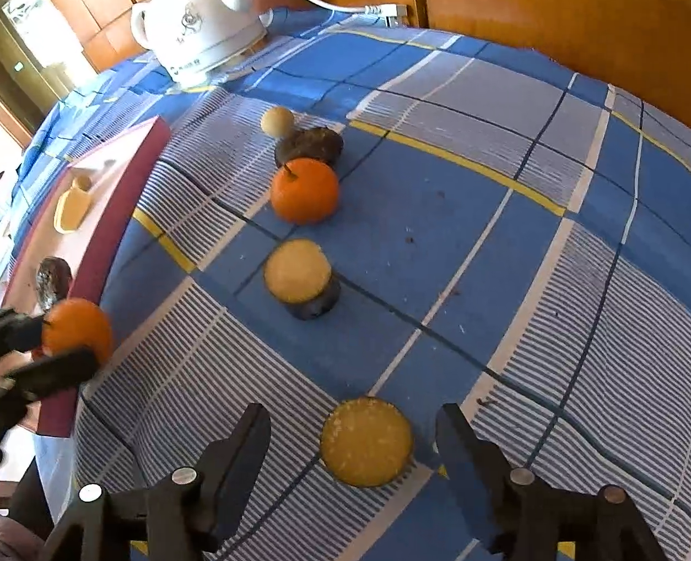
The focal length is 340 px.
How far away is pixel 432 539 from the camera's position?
10.7 cm

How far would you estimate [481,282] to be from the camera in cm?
16.1

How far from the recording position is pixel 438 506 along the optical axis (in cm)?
11.4

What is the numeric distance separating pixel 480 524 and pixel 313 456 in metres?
0.092

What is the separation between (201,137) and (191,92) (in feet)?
0.523

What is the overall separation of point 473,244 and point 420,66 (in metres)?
0.203

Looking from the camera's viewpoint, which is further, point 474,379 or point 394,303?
point 394,303

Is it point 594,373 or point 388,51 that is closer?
point 594,373

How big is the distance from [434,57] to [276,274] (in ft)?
0.890

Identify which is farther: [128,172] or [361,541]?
[128,172]

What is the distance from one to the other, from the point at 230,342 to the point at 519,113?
25.6 centimetres

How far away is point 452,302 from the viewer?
16.0 centimetres

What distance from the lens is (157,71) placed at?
434mm

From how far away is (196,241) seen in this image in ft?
0.698

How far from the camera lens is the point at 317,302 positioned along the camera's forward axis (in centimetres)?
15.8

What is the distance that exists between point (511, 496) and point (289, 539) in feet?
0.356

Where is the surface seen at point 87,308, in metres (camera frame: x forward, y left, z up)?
(0.133, 0.129, -0.010)

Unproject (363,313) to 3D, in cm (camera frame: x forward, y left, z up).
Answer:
(16.7, -0.9, -1.6)

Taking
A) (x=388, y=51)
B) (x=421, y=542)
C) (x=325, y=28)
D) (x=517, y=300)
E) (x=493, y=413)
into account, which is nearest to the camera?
(x=421, y=542)

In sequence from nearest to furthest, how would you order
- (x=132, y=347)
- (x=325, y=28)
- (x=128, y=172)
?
(x=132, y=347) < (x=128, y=172) < (x=325, y=28)

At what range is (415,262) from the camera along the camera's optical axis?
0.175m

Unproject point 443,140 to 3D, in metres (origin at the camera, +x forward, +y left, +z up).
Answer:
(0.212, -0.066, 0.097)

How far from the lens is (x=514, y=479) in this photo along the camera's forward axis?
0.064m
